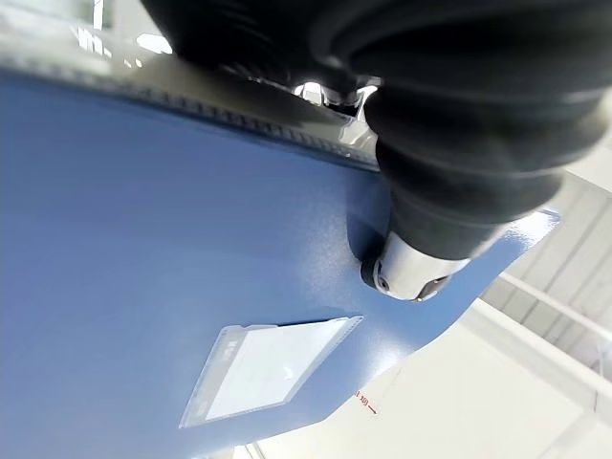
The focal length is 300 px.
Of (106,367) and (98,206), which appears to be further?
(106,367)

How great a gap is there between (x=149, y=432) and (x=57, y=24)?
16.0 centimetres

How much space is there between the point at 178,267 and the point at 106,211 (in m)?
0.022

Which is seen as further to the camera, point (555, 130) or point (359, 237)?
point (359, 237)

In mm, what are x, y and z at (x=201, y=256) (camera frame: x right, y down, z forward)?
(-31, 3, 81)

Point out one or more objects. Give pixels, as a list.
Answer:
- label pocket [268,368]
- blue cover [144,240]

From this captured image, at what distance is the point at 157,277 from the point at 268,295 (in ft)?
0.116

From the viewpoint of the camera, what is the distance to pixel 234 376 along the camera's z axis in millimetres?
134

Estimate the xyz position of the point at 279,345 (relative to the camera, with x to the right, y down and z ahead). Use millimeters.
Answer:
(-15, 43, 129)

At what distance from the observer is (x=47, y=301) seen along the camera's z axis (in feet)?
0.243

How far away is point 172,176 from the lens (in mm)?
64

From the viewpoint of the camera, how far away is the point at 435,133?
5.2 cm

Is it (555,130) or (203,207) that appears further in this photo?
(203,207)

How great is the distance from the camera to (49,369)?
0.090 metres

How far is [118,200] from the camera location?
0.210ft

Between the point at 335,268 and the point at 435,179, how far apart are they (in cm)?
5.4

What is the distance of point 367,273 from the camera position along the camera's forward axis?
108 mm

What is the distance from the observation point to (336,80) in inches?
3.22
